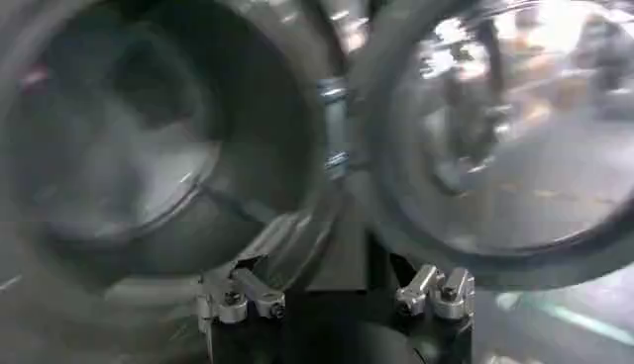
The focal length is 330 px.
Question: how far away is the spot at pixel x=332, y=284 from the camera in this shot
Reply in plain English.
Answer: It's about 69.5 centimeters away.

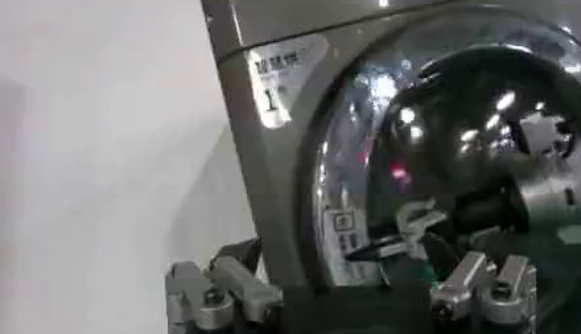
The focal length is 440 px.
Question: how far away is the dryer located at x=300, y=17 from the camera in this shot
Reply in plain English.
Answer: It's about 65.6 centimeters away.

